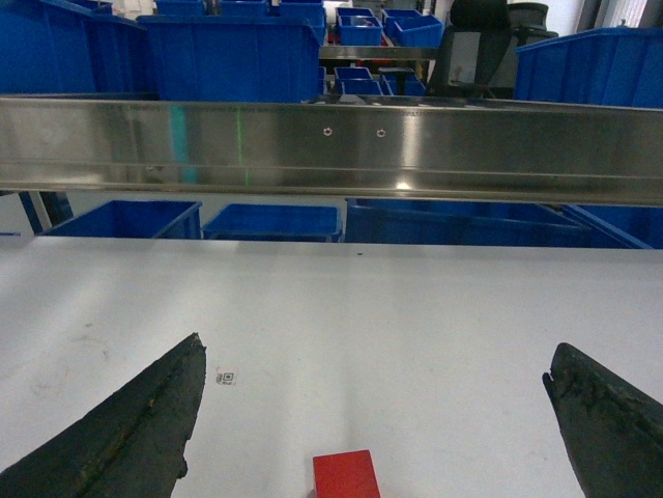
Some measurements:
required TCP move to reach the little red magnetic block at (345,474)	left 0.8 centimetres, down 15.6 centimetres and forward 6.8 centimetres
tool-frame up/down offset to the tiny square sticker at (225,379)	down 18.7 centimetres
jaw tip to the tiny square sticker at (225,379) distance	27.4 centimetres
